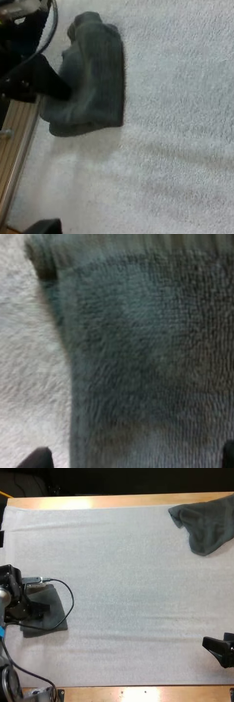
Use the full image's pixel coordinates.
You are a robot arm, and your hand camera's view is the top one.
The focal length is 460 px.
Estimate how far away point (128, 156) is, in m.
0.510
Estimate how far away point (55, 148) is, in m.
0.607
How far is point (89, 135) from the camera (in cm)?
56.9
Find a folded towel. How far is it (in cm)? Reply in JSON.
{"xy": [93, 77], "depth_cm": 56.1}
